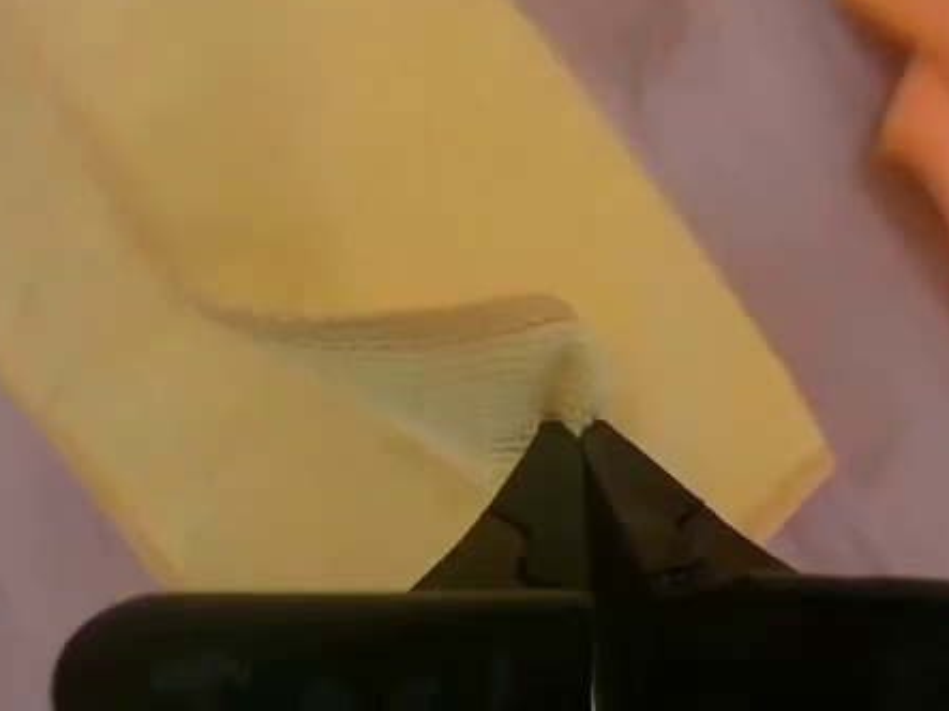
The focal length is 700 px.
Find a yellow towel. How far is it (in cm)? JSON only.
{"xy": [247, 172], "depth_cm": 19.0}
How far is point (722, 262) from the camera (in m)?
0.18
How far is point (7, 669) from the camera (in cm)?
20.0
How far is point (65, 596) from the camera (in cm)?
19.8
